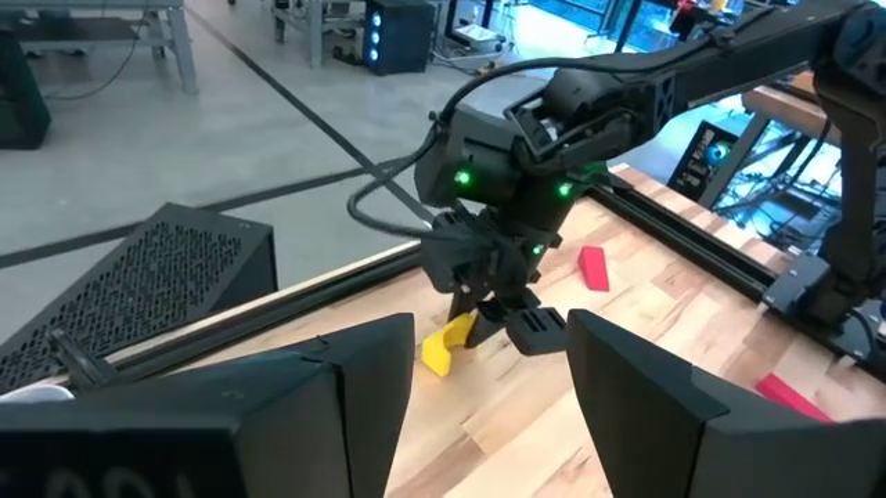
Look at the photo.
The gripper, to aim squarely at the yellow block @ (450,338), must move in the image down.
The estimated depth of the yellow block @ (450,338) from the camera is forty-five centimetres.
